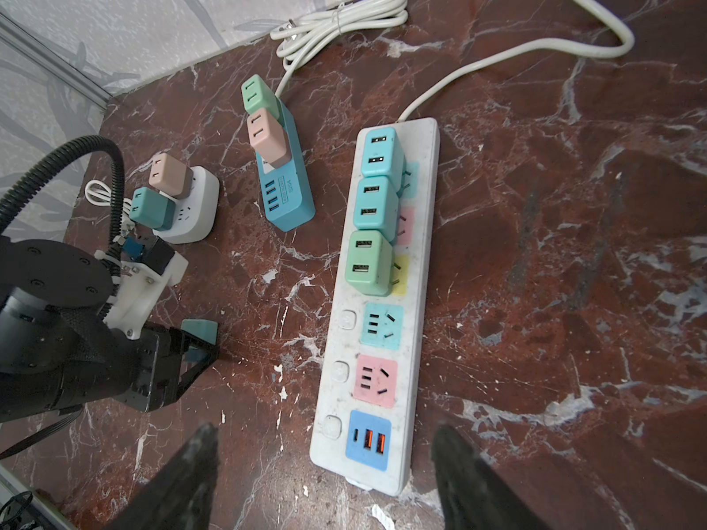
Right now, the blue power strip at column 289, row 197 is 27.3 centimetres from the gripper tips.
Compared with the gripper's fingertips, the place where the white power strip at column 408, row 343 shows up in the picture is higher.
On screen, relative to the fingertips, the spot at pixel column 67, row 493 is lower.
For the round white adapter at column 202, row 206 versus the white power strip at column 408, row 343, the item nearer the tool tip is the white power strip.
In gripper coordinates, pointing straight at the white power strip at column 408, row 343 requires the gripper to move down.
